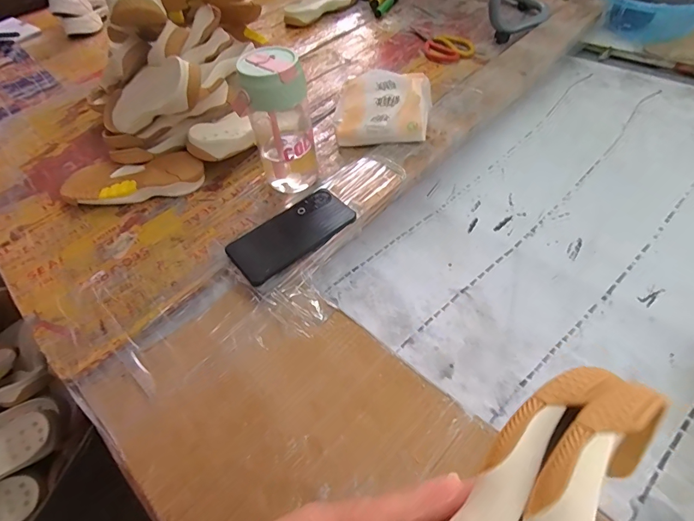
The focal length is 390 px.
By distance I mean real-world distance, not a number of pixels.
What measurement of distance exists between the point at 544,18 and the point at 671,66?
27.0 cm

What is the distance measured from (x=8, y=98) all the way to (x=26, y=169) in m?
0.325

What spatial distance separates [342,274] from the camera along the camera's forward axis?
1.796ft

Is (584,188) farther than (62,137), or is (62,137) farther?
(62,137)

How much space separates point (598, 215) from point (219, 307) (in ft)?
1.799

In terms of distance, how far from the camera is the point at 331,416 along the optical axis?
1.270 ft

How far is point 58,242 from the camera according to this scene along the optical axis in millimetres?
566

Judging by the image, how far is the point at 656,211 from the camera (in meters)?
0.569

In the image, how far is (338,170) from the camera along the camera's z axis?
0.618m

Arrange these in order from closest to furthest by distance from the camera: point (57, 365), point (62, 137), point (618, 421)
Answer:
point (618, 421) < point (57, 365) < point (62, 137)

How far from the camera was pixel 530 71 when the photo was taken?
2.430 feet

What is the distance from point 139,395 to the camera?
42.5 cm

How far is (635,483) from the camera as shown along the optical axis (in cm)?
36.0

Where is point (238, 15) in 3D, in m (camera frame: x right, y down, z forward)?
(-0.207, -0.468, 0.745)

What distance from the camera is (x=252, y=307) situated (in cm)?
47.2

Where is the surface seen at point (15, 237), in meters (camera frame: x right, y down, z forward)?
(-0.502, -0.034, 0.591)

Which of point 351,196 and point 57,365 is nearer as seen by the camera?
point 57,365

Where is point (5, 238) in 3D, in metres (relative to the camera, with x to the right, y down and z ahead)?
(-0.514, -0.032, 0.588)

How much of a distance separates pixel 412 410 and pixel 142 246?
16.75 inches

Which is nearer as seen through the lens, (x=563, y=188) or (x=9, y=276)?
(x=9, y=276)

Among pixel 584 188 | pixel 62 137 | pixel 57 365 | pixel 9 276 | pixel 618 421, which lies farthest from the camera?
pixel 62 137

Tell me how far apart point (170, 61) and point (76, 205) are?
0.267 metres

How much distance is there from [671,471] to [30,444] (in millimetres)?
841
